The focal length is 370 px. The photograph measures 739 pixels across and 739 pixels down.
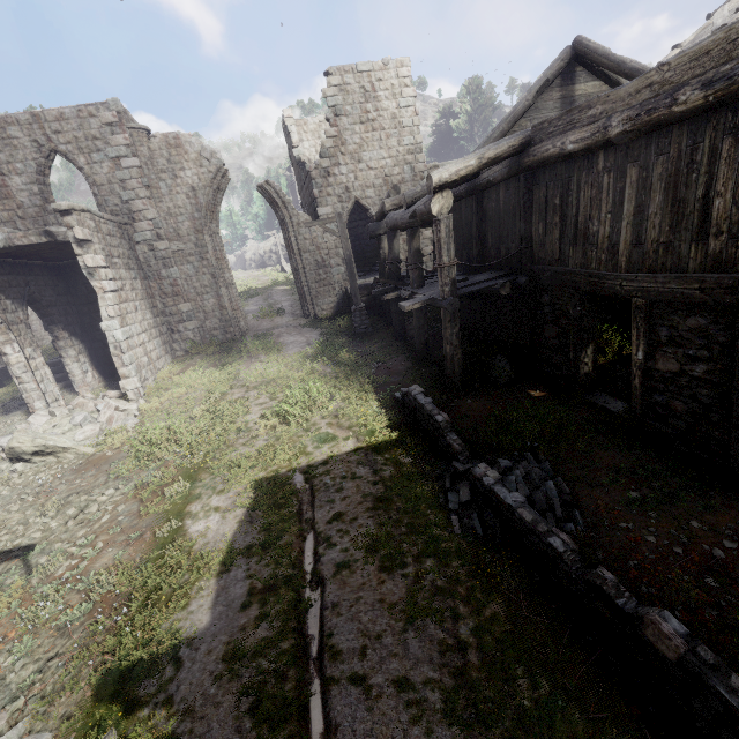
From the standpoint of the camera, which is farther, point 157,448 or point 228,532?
point 157,448

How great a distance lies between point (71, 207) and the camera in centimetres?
1166

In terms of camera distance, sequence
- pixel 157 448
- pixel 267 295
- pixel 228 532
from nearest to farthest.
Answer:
pixel 228 532 → pixel 157 448 → pixel 267 295

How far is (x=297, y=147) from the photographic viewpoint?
68.3 ft

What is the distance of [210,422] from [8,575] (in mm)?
4725

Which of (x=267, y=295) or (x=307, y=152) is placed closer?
(x=307, y=152)

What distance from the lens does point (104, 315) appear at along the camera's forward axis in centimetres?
1254

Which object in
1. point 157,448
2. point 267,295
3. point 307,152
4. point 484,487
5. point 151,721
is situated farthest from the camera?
point 267,295

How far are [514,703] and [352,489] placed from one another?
12.1 ft

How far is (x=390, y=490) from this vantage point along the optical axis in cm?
632

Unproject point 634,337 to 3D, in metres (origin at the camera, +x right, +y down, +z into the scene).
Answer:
(4.58, -0.55, 6.39)

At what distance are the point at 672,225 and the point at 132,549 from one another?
1002 cm

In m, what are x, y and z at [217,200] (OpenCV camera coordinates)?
(-7.09, -7.90, 17.25)

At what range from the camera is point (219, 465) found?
7969 millimetres

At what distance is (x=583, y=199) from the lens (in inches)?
273

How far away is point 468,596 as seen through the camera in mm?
4379

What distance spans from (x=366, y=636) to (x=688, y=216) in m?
6.96

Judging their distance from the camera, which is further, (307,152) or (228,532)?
(307,152)

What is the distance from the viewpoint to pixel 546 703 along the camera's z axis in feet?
11.0

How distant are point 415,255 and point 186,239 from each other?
1218 cm

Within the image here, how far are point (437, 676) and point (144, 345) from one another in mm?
14936

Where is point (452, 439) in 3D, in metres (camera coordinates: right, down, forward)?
(1.45, 1.23, 6.51)

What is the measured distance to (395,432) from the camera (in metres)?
8.20
